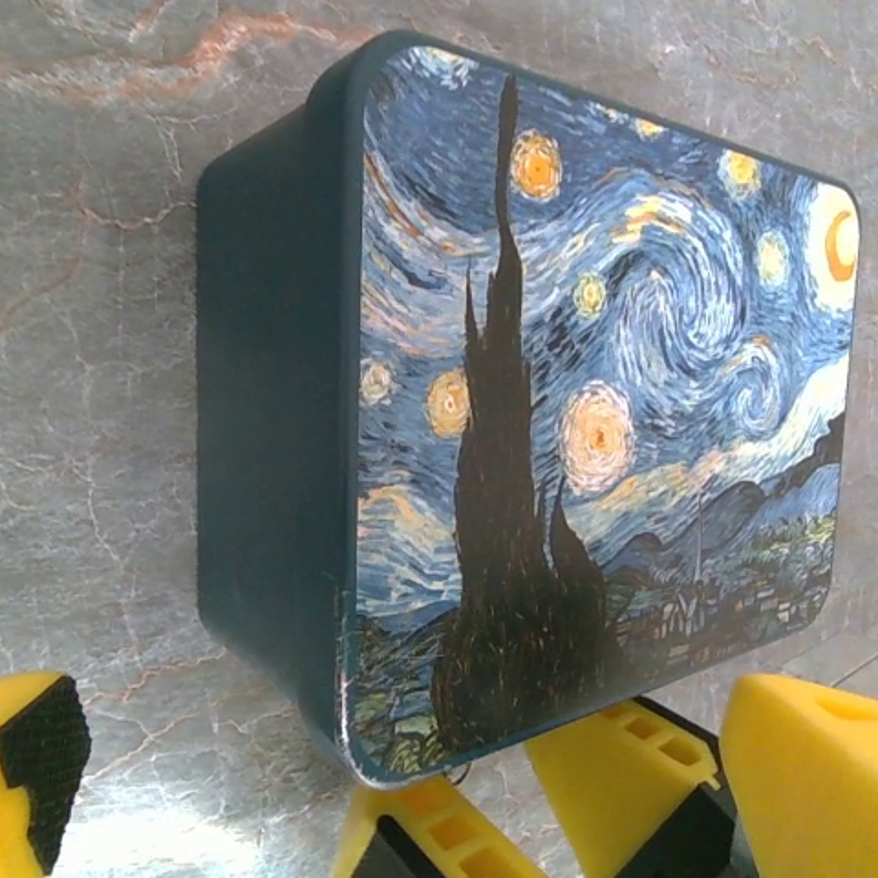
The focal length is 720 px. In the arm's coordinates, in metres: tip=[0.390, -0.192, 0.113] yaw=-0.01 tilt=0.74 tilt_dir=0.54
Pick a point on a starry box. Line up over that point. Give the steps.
Starry box: pixel (524, 324)
Going straight down, the gripper lands at: (151, 557)
Error right in the image ≈ 0.046 m
Error up in the image ≈ 0.051 m
Image right, in the arm's axes = (cos(yaw), sin(yaw)) = (cos(-0.01), sin(-0.01)) = (1.000, -0.010)
Image up, in the arm's axes = (-sin(yaw), cos(yaw)) = (0.010, 1.000)
Move = error right × image right + error up × image up = 0.046 × (1.000, -0.010) + 0.051 × (0.010, 1.000) = (0.047, 0.051) m
New position = tip + move = (0.390, -0.192) + (0.047, 0.051) = (0.437, -0.141) m
Distance to move = √(0.047² + 0.051²) = 0.069 m
Lined up before the move (within 0.02 m)? 0.069 ≥ 0.02, so no
